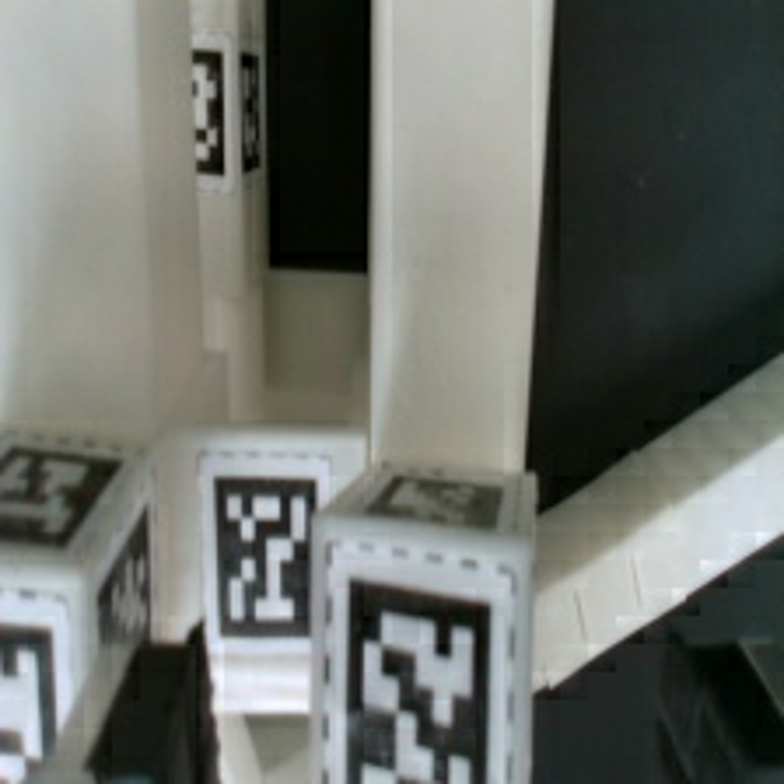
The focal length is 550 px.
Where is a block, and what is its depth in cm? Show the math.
Location: (421, 579)
Edges: (315, 624), (529, 627)
Apparent size = sqrt((529 - 315)^2 + (627 - 624)^2) = 214 px
Actual size ≈ 3.1 cm
Depth = focal length * actual size / apparent size = 550 * 3.1 / 214 = 8.0 cm
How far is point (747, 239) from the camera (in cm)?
20.4
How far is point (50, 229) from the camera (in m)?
0.10
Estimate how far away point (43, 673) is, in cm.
8.2
